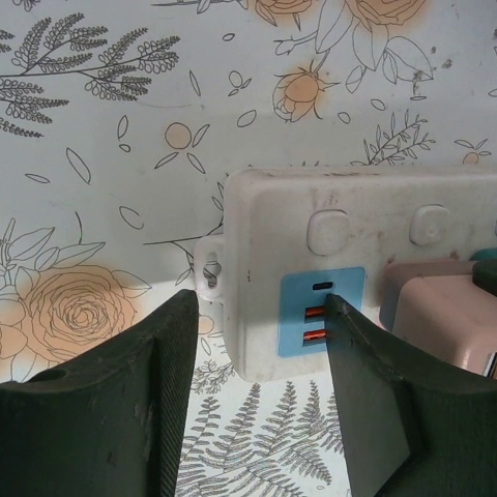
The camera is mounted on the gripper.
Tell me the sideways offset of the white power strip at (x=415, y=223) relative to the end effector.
Right by 6 centimetres

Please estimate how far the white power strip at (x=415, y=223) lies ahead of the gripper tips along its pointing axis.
2 centimetres

